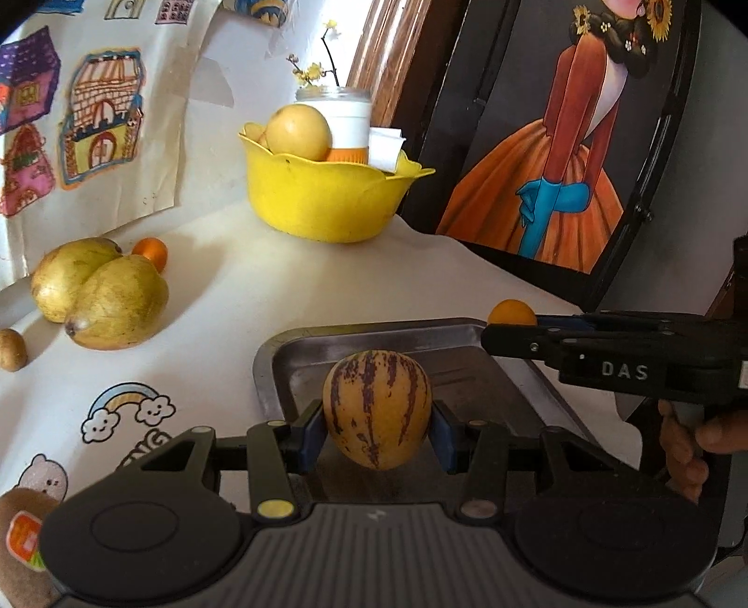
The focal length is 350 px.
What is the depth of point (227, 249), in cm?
29.8
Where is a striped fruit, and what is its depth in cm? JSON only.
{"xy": [375, 393], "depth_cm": 12.5}
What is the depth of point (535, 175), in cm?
69.3
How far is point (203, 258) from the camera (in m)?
0.28
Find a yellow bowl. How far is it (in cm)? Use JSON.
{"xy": [318, 201], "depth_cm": 29.9}
